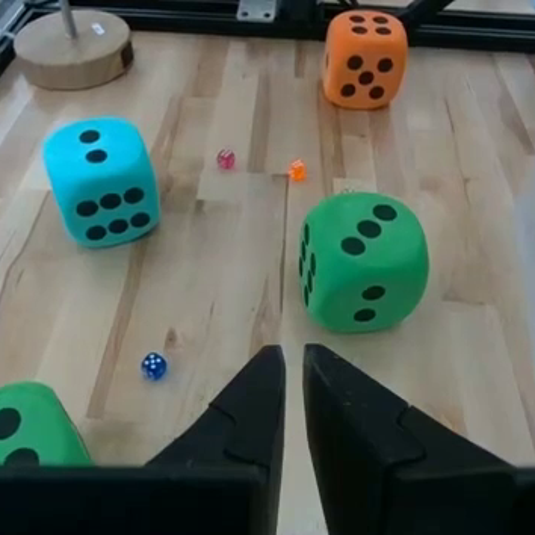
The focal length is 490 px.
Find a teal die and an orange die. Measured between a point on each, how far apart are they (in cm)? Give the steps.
Teal die: pixel (97, 157), depth: about 38.7 cm
Orange die: pixel (364, 59), depth: about 51.7 cm
Gap across the image: about 27.8 cm
Depth gap = 51.7 - 38.7 = 13.0 cm
Straight-line distance = sqrt(gap across the image^2 + depth gap^2) = sqrt(27.8^2 + 13.0^2) = 30.7 cm
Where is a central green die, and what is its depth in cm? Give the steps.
Position in the image: (361, 235)
Edge pixels: (364, 194), (364, 331)
Size in the image = 331 - 194 = 137 px
True size: about 10.2 cm
Depth = focal length * true size / size in the image = 490 * 10.2 / 137 = 36.5 cm
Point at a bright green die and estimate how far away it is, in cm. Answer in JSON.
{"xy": [9, 428], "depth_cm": 24.9}
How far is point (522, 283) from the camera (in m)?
0.41
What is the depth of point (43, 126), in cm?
53.6
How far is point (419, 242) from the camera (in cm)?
33.4
